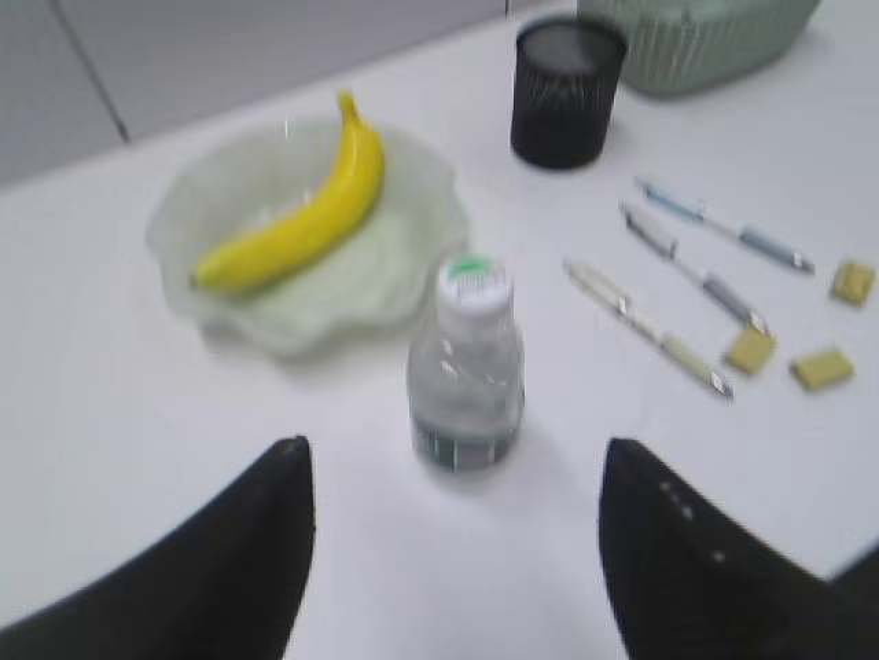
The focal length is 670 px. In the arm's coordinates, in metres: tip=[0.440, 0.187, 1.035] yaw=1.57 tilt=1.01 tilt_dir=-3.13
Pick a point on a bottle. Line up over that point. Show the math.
Bottle: pixel (467, 366)
Going straight down, the gripper lands: below the picture
Gap right in the picture: about 0.007 m
Gap up in the picture: about 0.108 m
Picture right, in the arm's axes = (cos(yaw), sin(yaw)) = (cos(1.57), sin(1.57)) = (0.001, 1.000)
Picture up, in the arm's axes = (-sin(yaw), cos(yaw)) = (-1.000, 0.001)
Move = gap right * picture right + gap up * picture up = 0.007 * (0.001, 1.000) + 0.108 * (-1.000, 0.001) = (-0.108, 0.007) m
Goal = tip + move = (0.440, 0.187) + (-0.108, 0.007) = (0.332, 0.194) m
Distance to move = sqrt((-0.108)^2 + 0.007^2) = 0.108 m
Lined up before moving (within 0.02 m)? 0.108 >= 0.02, so no
